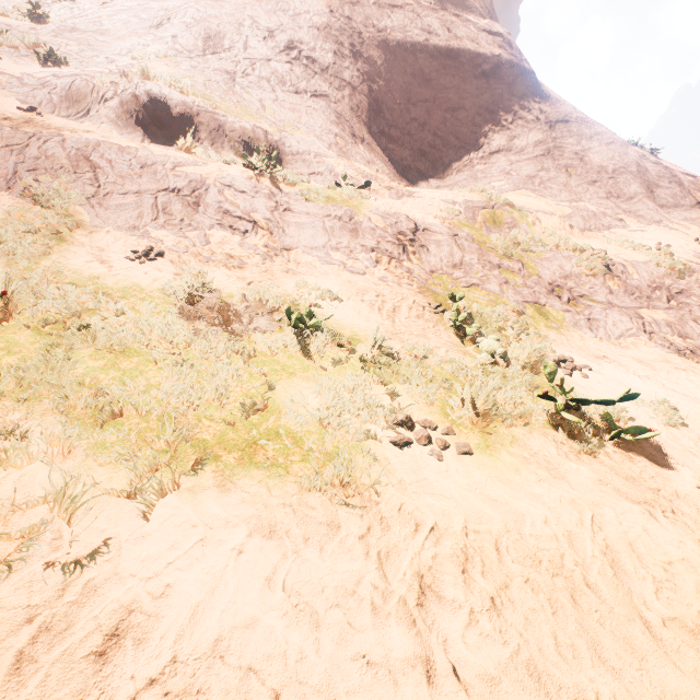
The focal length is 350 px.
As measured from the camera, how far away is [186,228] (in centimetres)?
596

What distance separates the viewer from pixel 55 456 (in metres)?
2.08

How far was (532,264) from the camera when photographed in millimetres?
8195

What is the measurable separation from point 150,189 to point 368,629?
719 cm

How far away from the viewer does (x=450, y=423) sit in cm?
346

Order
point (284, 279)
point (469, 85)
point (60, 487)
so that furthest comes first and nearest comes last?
point (469, 85), point (284, 279), point (60, 487)

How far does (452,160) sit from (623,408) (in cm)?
1260

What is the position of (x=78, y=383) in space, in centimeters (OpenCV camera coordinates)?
(-210, 26, 270)

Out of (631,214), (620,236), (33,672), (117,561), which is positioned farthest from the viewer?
(631,214)

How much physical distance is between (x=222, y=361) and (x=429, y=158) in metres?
13.5

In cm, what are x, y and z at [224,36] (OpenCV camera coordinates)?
(-422, -1057, 1180)

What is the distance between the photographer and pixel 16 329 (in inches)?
128

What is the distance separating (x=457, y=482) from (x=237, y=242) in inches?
206

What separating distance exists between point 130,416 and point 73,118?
31.6 ft

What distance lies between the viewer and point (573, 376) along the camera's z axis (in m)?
5.48

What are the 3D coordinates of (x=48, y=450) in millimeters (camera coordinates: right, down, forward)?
(-1848, 614, 2146)

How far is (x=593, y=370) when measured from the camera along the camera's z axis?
5.93 m

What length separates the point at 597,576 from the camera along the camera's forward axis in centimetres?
218

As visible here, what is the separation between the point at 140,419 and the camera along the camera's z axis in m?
2.53

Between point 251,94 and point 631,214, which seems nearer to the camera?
point 251,94

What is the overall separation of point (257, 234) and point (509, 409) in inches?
197

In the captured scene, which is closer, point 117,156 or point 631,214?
point 117,156

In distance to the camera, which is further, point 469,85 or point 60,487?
point 469,85
